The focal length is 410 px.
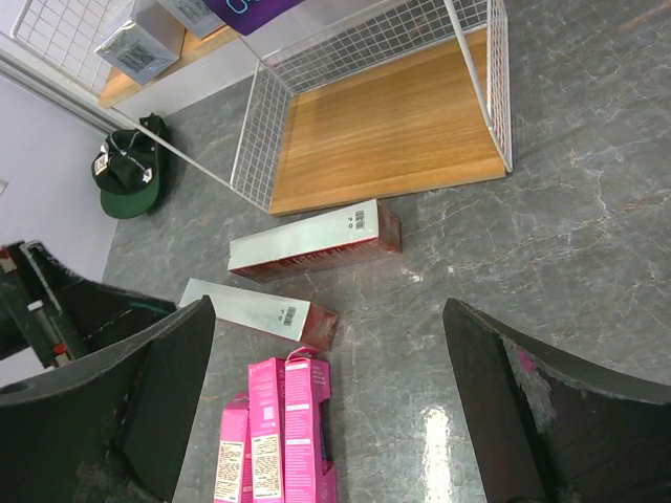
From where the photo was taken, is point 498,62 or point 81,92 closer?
point 498,62

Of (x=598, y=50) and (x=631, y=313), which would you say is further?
(x=598, y=50)

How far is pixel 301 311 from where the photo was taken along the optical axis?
39.5 cm

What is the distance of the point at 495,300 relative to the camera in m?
0.360

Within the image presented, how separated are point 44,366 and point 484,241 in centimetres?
37.6

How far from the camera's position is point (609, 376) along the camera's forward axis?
79mm

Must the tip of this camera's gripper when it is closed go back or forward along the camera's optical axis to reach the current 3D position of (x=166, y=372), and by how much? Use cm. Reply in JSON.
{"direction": "back", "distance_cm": 4.3}

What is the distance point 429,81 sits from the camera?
46.7 centimetres

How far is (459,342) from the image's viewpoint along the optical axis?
132 mm

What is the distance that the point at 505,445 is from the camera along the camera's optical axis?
0.098 metres

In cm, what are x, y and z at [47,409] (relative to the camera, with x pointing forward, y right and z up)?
(6.3, -4.4, -2.4)

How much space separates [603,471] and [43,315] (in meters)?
0.350

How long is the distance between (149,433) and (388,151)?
41.3 cm

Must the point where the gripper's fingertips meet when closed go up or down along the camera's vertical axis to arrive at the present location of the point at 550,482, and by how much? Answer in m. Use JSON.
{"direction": "down", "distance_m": 0.024}

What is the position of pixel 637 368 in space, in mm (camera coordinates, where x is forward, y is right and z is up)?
(290, 218, -83)

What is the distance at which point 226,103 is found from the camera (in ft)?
2.334

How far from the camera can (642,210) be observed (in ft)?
1.056

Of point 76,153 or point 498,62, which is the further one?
point 76,153

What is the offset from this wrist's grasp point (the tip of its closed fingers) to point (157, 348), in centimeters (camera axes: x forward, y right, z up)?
(-4.7, -4.2, -0.3)

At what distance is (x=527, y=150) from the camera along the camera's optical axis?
1.279 feet

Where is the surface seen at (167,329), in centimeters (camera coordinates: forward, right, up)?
(11.2, -4.6, -2.1)

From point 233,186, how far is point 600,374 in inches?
17.91

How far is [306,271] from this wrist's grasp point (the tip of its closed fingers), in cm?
33.3

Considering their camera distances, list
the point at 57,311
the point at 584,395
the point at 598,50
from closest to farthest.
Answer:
the point at 584,395 < the point at 57,311 < the point at 598,50

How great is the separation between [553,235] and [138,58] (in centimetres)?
35.3

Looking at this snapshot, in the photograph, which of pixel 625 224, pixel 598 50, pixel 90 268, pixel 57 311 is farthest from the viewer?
pixel 90 268

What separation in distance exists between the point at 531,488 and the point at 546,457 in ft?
0.040
